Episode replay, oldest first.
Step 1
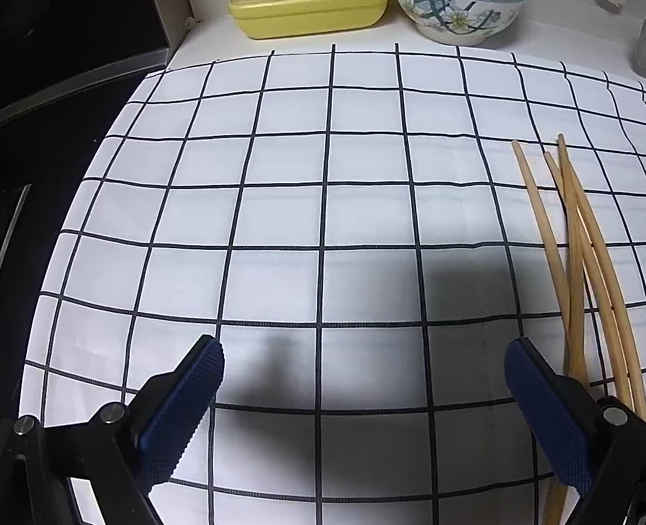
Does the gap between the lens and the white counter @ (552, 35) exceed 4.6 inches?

yes

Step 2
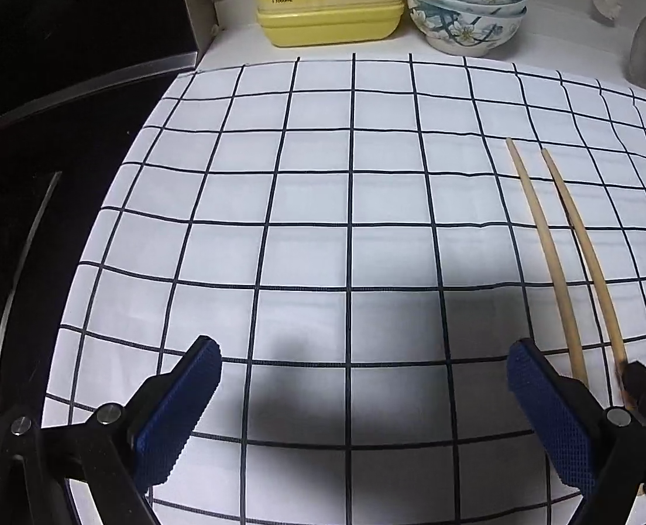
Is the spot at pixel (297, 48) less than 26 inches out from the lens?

yes

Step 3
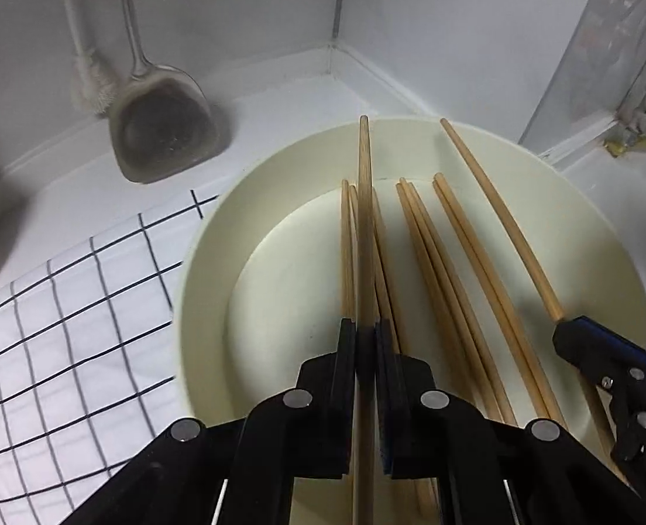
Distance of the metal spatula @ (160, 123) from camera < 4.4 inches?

no

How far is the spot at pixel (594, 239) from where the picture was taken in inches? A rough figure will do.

approximately 8 inches

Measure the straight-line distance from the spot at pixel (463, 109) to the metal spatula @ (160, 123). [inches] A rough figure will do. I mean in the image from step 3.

approximately 10 inches

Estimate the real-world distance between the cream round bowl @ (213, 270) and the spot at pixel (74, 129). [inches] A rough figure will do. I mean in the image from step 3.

approximately 10 inches

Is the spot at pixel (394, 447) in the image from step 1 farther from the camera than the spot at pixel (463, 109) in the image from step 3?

no

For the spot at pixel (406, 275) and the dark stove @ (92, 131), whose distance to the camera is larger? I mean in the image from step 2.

the dark stove @ (92, 131)

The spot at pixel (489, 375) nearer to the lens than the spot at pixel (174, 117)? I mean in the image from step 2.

yes

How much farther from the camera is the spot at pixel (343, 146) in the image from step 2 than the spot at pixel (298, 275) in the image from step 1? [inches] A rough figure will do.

2 inches

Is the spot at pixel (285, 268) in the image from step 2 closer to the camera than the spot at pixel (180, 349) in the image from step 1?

no

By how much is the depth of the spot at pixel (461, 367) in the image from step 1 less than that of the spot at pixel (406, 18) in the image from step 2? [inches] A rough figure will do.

7 inches

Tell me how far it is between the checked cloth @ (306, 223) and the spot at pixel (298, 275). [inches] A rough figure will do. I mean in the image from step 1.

approximately 1 inch

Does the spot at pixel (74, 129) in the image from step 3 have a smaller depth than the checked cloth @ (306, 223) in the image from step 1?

no

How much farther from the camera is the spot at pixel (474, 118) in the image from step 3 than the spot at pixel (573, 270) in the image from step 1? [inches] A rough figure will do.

5 inches

